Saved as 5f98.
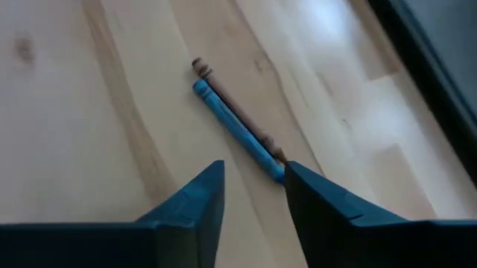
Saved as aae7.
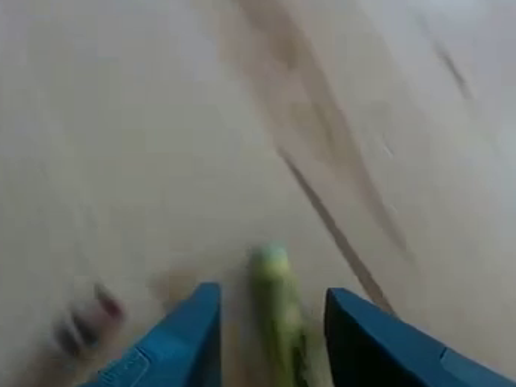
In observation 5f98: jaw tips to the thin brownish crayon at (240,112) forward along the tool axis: 5.9 cm
